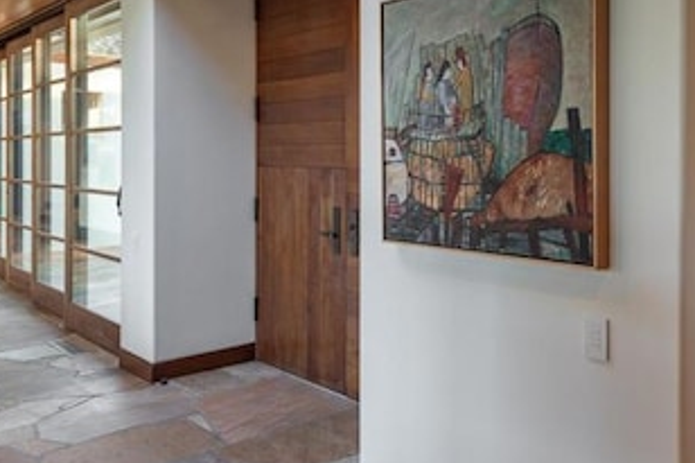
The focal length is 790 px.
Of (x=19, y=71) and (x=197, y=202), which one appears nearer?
(x=197, y=202)

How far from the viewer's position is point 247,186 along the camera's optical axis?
207 inches

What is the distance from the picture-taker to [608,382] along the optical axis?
2105 mm

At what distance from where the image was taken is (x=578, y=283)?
219 cm

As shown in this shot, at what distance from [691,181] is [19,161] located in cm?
748

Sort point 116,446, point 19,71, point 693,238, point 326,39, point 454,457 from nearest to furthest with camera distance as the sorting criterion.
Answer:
point 693,238, point 454,457, point 116,446, point 326,39, point 19,71

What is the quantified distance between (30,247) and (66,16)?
2.46m

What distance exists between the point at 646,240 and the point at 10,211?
7.93m

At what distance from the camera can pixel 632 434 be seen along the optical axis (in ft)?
6.66

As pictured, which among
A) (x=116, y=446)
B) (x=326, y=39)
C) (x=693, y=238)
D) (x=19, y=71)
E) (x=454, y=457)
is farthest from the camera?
(x=19, y=71)

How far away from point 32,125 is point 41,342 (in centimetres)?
221

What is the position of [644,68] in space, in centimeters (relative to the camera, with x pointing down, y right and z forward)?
(-43, 78, 201)

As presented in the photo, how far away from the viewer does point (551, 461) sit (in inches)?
89.3

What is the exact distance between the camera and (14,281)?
28.0 feet

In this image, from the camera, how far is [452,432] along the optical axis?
2.66 meters

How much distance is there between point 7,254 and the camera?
877cm

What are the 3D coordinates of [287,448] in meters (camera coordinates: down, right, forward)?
(1.03, -0.27, 3.75)

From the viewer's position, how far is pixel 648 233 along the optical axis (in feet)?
6.54

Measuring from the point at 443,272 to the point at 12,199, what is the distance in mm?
6971

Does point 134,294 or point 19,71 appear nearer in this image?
point 134,294

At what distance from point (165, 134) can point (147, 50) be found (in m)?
0.51

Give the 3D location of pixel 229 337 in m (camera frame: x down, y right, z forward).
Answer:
(0.70, -0.75, 5.23)
